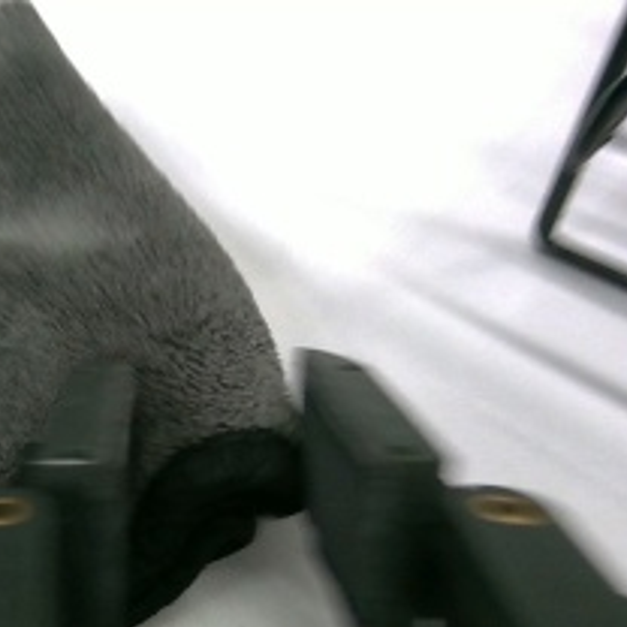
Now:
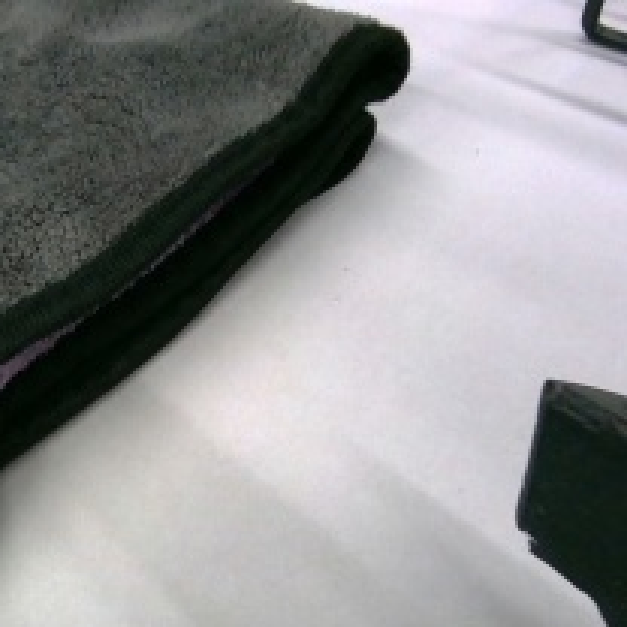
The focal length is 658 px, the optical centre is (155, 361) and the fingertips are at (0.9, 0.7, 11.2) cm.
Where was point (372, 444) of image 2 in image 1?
out of view
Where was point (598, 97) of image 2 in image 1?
[562, 346]
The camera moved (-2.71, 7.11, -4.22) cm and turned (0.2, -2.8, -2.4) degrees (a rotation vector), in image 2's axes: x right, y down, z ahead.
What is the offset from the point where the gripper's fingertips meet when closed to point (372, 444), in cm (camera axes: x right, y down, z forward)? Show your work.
Match in image 1: out of view, so can't triangulate
Estimated depth ≈ 13.3 cm
Right of the camera = (x − centre x) × depth ÷ focal length = (372 − 155) × 13.3 ÷ 658 = 4.4 cm
Down from the camera = (y − centre y) × depth ÷ focal length = (444 − 361) × 13.3 ÷ 658 = 1.7 cm
Offset = (right, down, depth) − fingertips = (4.4, 1.7, 13.3) − (0.9, 0.7, 11.2) = (3.5, 1.0, 2.1) cm
Would closing now pinch that exact spot? no
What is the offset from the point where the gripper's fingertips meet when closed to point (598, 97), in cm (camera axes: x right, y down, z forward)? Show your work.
Match in image 1: (562, 346)
Lens distortion: small
With the camera's turn undone = (562, 346) rotated by (-0.2, 2.8, 2.4) degrees = (608, 366)
Parallax in y = 366 − 97 = 269 px
Pixels from centre = 366 − 361 = 5 px
Depth = (focal length × move down − pixels from centre × move ahead) ÷ parallax = (658 × 7.11 − 5 × (-4.22)) ÷ 269 = (4678.38 − (-21.1)) ÷ 269 = 4699.48 ÷ 269 = 17.5 cm
Right of the camera = (x − centre x) × depth ÷ focal length = (598 − 155) × 17.5 ÷ 658 = 11.8 cm
Down from the camera = (y − centre y) × depth ÷ focal length = (97 − 361) × 17.5 ÷ 658 = -7.0 cm
Offset = (right, down, depth) − fingertips = (11.8, -7.0, 17.5) − (0.9, 0.7, 11.2) = (10.9, -7.7, 6.3) cm
Would closing now pinch that exact spot? no
